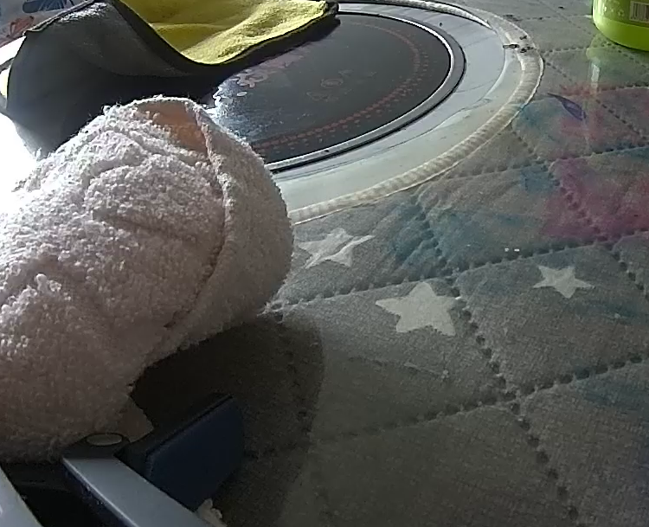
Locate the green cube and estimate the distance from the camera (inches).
Can't see any green cube.
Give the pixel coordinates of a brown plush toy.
Not in view.
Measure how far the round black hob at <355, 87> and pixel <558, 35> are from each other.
5.2 inches.
